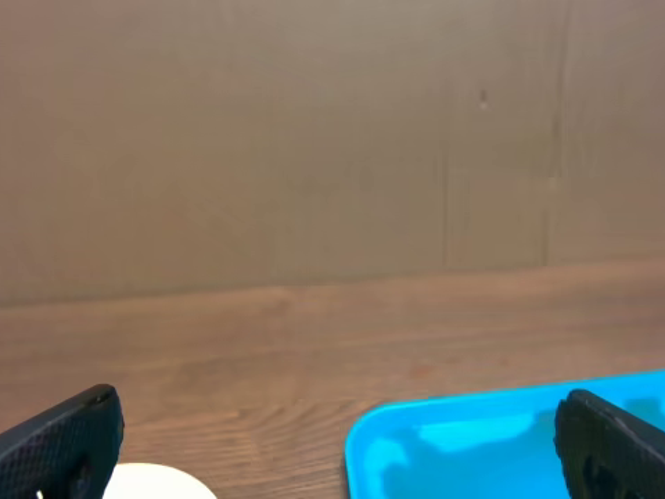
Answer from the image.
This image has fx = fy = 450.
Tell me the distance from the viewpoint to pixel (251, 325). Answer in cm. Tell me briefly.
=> The camera is 54.3 centimeters from pixel (251, 325).
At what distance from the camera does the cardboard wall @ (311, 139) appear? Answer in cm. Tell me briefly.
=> The cardboard wall @ (311, 139) sits about 57.3 centimeters away.
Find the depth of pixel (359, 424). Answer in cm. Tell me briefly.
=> Approximately 35.2 centimeters.
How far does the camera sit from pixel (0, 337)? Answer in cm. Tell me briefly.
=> I'd say 55.6 centimeters.
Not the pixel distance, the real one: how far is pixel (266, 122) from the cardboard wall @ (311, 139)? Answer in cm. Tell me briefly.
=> I get 5.9 centimeters.
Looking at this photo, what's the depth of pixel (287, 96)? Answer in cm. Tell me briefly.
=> Roughly 55.4 centimeters from the viewpoint.
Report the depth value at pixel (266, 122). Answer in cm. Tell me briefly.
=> It's about 56.3 centimeters away.
